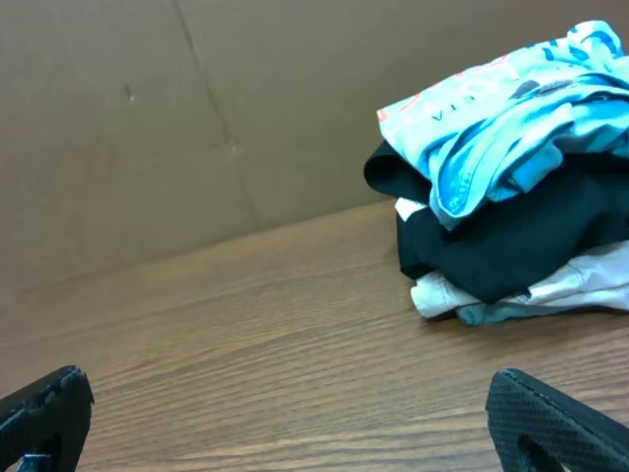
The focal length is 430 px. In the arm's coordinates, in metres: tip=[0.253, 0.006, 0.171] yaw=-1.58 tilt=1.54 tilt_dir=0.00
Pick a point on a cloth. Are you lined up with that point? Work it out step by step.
Cloth: pixel (568, 97)
Going straight down, the gripper lands: below the picture
Error right in the picture: about 0.195 m
Error up in the picture: about 0.242 m
Picture right, in the arm's axes = (cos(yaw), sin(yaw)) = (cos(-1.58), sin(-1.58)) = (-0.009, -1.000)
Picture up, in the arm's axes = (-sin(yaw), cos(yaw)) = (1.000, -0.009)
Move = error right * picture right + error up * picture up = 0.195 * (-0.009, -1.000) + 0.242 * (1.000, -0.009) = (0.240, -0.197) m
New position = tip + move = (0.253, 0.006) + (0.240, -0.197) = (0.493, -0.191) m
Distance to move = sqrt(0.240^2 + (-0.197)^2) = 0.310 m
Lined up (within 0.02 m)? 0.310 >= 0.02, so no
